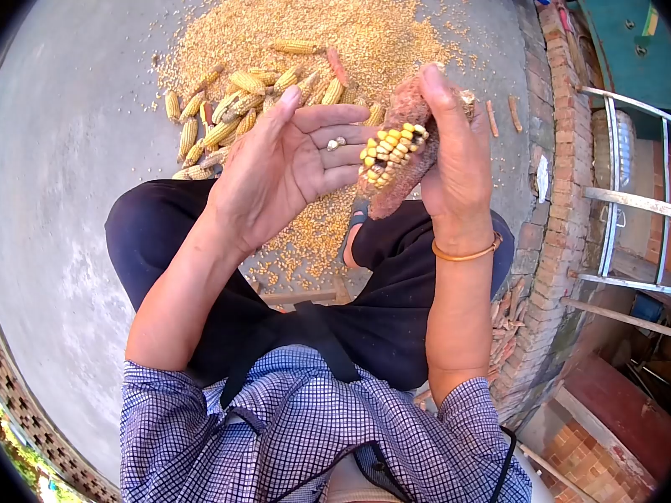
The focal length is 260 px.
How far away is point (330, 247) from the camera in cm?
75.0

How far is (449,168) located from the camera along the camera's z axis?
0.161 meters

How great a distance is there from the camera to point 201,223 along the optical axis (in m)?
0.176

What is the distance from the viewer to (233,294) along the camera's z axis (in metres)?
0.367

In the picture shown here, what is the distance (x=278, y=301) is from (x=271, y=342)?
303 mm

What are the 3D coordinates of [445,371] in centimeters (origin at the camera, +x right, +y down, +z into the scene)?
(14.0, 15.3, 28.3)

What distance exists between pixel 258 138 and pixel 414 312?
0.965ft

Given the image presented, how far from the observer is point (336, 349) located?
346 mm

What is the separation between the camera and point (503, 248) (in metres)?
0.264

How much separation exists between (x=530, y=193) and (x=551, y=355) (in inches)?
36.08

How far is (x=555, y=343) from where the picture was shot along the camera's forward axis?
915 mm

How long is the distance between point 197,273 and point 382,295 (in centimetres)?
25.7

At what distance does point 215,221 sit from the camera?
171 mm

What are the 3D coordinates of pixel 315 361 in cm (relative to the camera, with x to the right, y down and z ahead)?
(-2.8, 15.0, 33.0)

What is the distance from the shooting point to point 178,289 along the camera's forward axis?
18.8 centimetres

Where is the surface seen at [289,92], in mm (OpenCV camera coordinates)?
(-33, -110, 153)

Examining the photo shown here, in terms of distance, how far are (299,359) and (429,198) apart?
260 millimetres

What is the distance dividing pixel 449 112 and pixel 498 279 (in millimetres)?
237
